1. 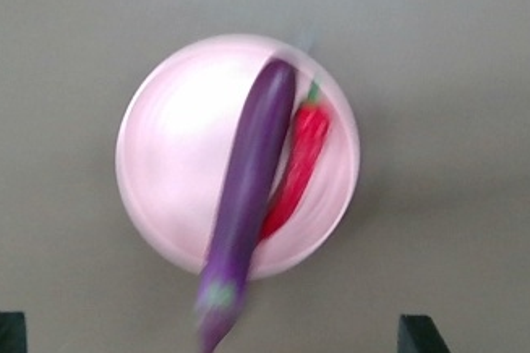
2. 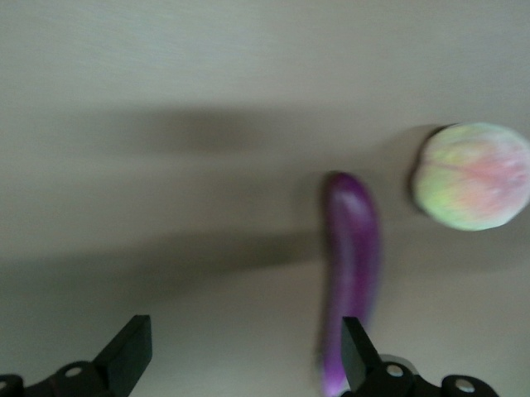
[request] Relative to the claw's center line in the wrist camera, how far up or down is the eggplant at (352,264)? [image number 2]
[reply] 0.9 cm up
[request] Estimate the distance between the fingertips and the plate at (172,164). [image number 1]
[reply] about 37.5 cm
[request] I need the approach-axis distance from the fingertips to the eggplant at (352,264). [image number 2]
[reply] about 7.5 cm
